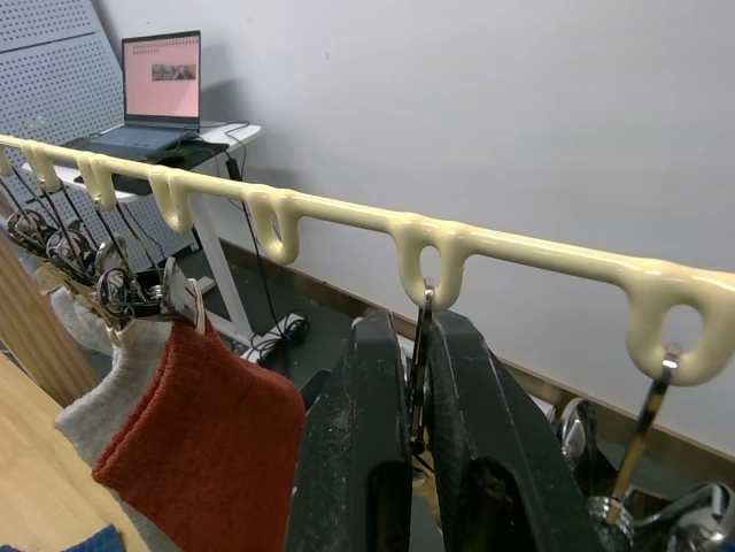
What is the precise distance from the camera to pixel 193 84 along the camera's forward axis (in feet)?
3.664

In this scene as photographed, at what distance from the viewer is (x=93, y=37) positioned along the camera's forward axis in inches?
54.50

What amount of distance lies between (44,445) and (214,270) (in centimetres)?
82.7

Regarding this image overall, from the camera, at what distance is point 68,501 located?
0.326 meters

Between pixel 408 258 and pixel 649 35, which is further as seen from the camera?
pixel 649 35

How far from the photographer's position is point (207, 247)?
44.65 inches

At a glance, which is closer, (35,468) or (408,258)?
(408,258)

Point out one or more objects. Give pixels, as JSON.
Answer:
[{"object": "hanger clip", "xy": [422, 358]}]

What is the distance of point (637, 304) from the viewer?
0.077 meters

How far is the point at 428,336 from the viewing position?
0.286 ft

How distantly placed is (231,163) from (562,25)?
0.705 metres

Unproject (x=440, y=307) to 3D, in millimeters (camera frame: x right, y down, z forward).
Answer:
(15, 8, 94)

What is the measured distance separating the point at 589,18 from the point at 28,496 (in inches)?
33.30

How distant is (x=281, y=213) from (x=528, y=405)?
0.218 feet

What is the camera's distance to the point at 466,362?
7.4 centimetres

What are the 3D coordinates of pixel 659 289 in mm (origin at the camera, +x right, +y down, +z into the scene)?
(49, 3, 74)

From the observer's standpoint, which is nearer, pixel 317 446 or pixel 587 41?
pixel 317 446

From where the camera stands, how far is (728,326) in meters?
0.072
